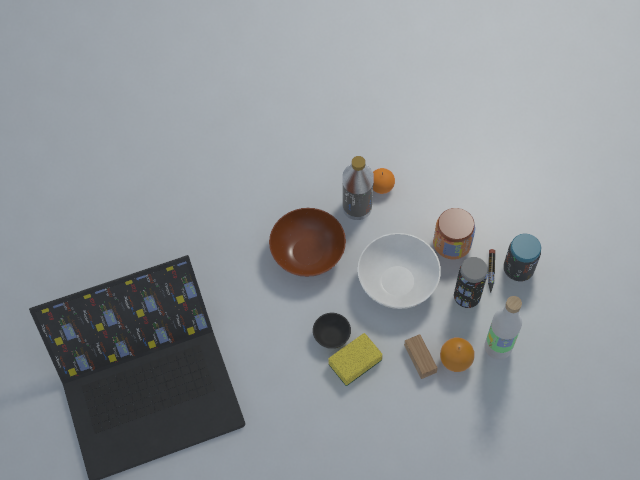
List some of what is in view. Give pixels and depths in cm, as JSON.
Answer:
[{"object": "block", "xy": [420, 356], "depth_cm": 219.3}, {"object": "sponge", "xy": [355, 359], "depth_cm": 218.9}]

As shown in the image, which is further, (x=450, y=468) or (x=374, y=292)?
(x=374, y=292)

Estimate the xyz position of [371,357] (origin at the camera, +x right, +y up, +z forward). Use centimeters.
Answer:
(10.9, -24.9, 219.0)

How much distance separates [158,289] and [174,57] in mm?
727

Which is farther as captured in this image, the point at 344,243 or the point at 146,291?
the point at 344,243

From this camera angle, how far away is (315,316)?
2273mm

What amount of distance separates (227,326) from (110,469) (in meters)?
0.390

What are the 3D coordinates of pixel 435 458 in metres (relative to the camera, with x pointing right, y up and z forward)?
(0.237, -0.448, 2.122)

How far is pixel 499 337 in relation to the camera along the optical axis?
2.118 metres

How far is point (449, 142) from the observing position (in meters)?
2.475

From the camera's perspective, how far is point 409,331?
2252mm

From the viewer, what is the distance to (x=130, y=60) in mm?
2606

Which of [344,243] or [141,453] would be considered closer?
[141,453]

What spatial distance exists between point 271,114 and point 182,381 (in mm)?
710

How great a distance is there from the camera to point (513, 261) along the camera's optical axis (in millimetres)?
2234

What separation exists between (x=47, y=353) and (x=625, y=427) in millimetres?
1236

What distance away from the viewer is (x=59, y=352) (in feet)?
7.067

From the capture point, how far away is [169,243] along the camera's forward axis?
7.754 ft
